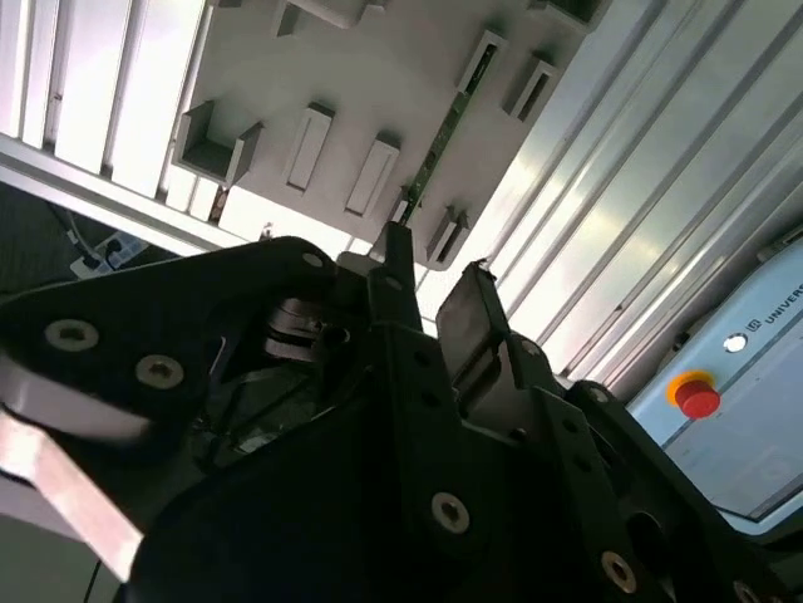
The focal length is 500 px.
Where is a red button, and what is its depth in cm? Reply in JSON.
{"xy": [698, 398], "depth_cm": 37.2}
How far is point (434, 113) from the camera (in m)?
0.319
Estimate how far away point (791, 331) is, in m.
0.365
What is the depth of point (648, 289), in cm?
39.2
